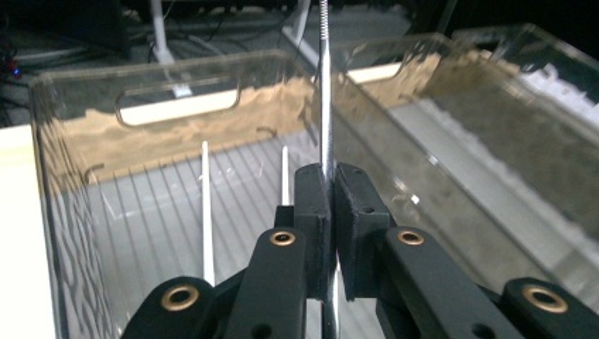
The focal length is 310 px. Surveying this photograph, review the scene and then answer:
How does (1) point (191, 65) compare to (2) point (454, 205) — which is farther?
(1) point (191, 65)

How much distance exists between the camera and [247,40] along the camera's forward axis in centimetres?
168.2

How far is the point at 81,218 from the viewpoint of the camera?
0.165 metres

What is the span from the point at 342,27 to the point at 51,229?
2178mm

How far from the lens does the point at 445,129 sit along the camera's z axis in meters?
0.335

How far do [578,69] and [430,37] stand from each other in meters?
0.207

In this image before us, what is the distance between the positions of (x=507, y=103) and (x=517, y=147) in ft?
0.140

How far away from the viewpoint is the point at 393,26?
7.269ft

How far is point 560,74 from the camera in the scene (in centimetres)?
37.7

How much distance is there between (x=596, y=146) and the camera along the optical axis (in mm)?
243

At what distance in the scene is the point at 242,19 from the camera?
1.818 m

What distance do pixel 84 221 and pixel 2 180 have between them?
0.275 ft

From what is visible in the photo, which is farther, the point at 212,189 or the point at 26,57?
the point at 26,57

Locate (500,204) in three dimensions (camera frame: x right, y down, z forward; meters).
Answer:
(0.183, 0.031, 0.278)

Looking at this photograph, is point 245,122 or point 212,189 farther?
point 245,122

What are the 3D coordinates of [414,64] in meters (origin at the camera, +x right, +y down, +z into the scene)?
(0.123, -0.113, 0.327)

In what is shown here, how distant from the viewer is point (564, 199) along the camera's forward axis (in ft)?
0.883

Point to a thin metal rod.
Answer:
(325,85)
